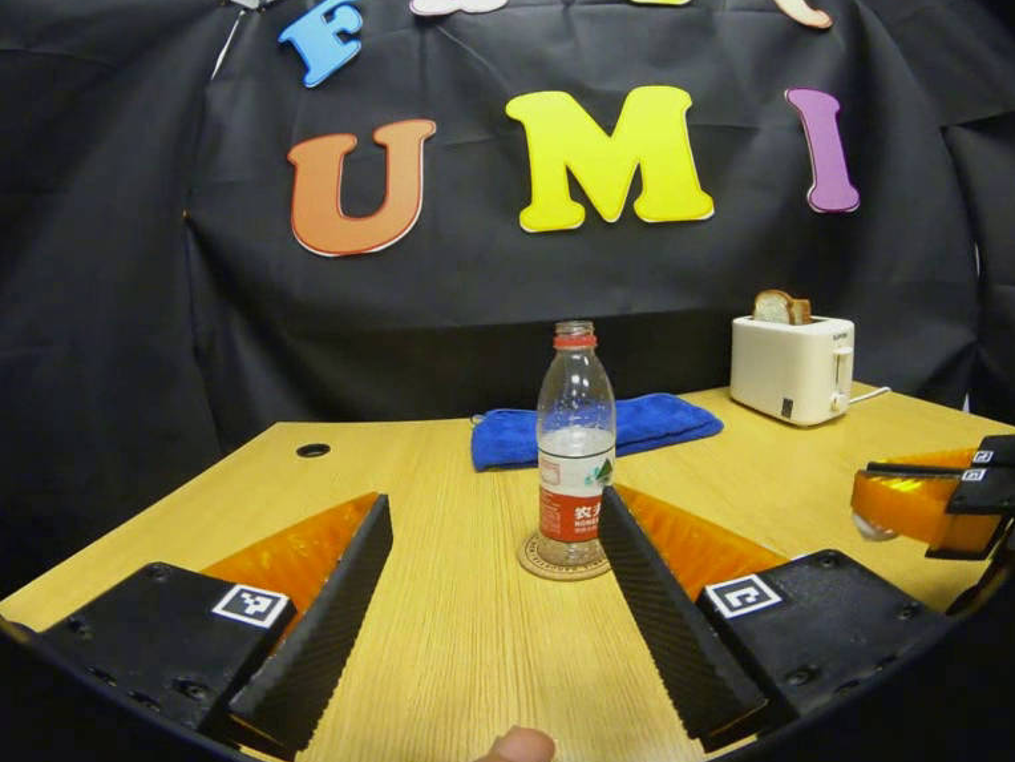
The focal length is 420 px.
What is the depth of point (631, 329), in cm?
64.7
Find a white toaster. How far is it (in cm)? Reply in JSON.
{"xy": [792, 358], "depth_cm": 46.5}
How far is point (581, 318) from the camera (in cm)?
64.3
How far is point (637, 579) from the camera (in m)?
0.096
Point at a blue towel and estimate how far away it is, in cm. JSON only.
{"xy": [662, 422], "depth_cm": 50.7}
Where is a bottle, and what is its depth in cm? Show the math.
Position in the image: (573, 408)
Opposite edges: (538, 443), (614, 443)
Apparent span = 614 - 538 = 76 px
Physical span ≈ 5.1 cm
Distance from the camera = focal length · physical span / apparent span = 420 · 5.1 / 76 = 28.2 cm
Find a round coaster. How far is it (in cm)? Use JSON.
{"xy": [532, 561], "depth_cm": 27.5}
